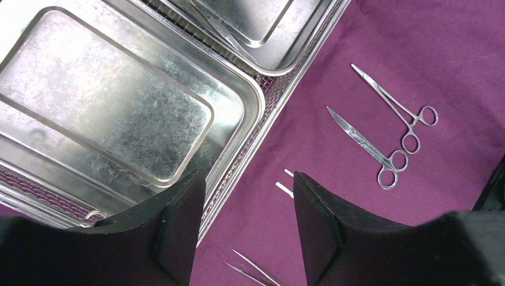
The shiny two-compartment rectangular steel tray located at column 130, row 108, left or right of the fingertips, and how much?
Approximately 11.2 cm left.
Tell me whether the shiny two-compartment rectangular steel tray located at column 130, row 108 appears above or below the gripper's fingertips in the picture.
The shiny two-compartment rectangular steel tray located at column 130, row 108 appears above the gripper's fingertips in the picture.
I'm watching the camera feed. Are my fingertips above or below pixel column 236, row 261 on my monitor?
The fingertips appear above pixel column 236, row 261 in the image.
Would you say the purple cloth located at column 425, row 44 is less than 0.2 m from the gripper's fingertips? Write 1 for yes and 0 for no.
0
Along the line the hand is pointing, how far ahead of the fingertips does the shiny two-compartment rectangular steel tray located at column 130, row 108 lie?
Around 9.9 cm forward.
